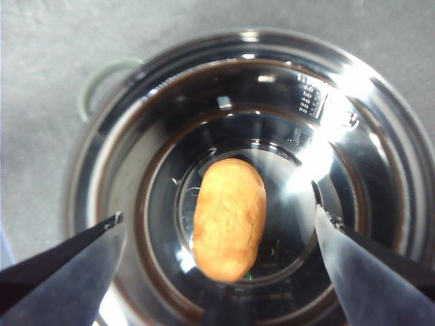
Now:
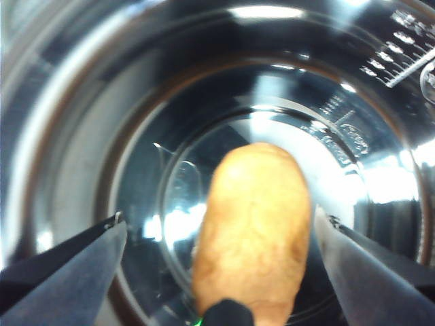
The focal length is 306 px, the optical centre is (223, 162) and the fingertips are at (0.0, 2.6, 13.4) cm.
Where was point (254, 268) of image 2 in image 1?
[224, 228]
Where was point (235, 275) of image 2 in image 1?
[213, 233]
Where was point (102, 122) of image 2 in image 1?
[139, 158]
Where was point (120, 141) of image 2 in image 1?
[150, 168]
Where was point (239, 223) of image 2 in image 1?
[215, 203]
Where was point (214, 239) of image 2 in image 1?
[201, 214]
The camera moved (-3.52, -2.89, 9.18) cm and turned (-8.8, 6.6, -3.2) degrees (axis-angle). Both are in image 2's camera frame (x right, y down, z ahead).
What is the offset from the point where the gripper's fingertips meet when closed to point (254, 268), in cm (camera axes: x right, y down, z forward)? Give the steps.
Same point in image 1: (224, 228)
Lens distortion: small
Without the rotation = (224, 228) rotated by (8.8, -6.6, 3.2) degrees = (187, 179)
Parallax in y = 179 - 268 = -89 px
Pixels from centre = 179 - 162 = 17 px
Depth = (focal length · move down - pixels from centre · move ahead) / parallax = (306 · (-2.89) - 17 · 9.18) / (-89) = (-884.34 - 156.06) / (-89) = -1040.4 / (-89) = 11.7 cm
Right of the camera = (x - centre x) · depth / focal length = (254 - 223) · 11.7 / 306 = 1.2 cm
Down from the camera = (y - centre y) · depth / focal length = (268 - 162) · 11.7 / 306 = 4.1 cm
From the fingertips = (right, down, depth) - fingertips = (1.2, 4.1, 11.7) - (0.0, 2.6, 13.4) = (1.2, 1.5, -1.7) cm
Between the fingers? yes
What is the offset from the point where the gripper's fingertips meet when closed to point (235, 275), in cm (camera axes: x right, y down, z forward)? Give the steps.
Same point in image 1: (213, 233)
Lens distortion: small
Without the rotation = (213, 233) rotated by (8.8, -6.6, 3.2) degrees = (175, 184)
Parallax in y = 184 - 275 = -91 px
Pixels from centre = 184 - 162 = 22 px
Depth = (focal length · move down - pixels from centre · move ahead) / parallax = (306 · (-2.89) - 22 · 9.18) / (-91) = (-884.34 - 201.96) / (-91) = -1086.3 / (-91) = 11.9 cm
Right of the camera = (x - centre x) · depth / focal length = (235 - 223) · 11.9 / 306 = 0.5 cm
Down from the camera = (y - centre y) · depth / focal length = (275 - 162) · 11.9 / 306 = 4.4 cm
From the fingertips = (right, down, depth) - fingertips = (0.5, 4.4, 11.9) - (0.0, 2.6, 13.4) = (0.5, 1.8, -1.5) cm
Between the fingers? maybe
